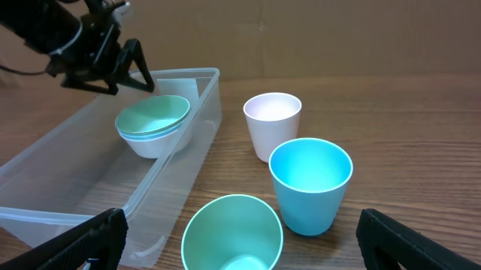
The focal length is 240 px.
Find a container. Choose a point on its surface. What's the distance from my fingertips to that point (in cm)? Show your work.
Where the fingertips would meet: pixel (237, 223), depth ≈ 9.5 cm
Container: pixel (176, 176), depth ≈ 27.9 cm
Ahead = object depth - fingertip depth = 27.9 - 9.5 = 18.4 cm
Right of the fingertips ≈ -7.0 cm
Down from the fingertips ≈ 1.4 cm
Total distance = sqrt(ahead^2 + right^2 + down^2) = sqrt(18.4^2 + (-7.0)^2 + 1.4^2) = 19.7 cm
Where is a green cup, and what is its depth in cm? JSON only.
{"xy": [231, 232], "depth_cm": 22.6}
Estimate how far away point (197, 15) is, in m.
0.565
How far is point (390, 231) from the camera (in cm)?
7.4
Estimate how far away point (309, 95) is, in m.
0.516
